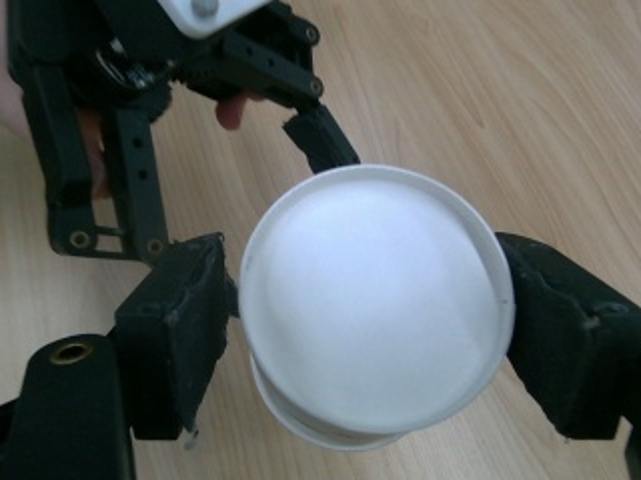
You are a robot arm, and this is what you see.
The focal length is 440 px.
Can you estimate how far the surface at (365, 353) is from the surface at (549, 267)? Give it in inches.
approximately 1.7 inches
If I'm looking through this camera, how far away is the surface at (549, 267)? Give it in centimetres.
approximately 8.1 centimetres
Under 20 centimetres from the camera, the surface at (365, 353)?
yes
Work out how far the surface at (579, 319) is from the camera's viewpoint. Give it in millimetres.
approximately 68 millimetres
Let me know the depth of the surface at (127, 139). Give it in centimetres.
approximately 14.2 centimetres
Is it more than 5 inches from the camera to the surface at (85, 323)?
yes
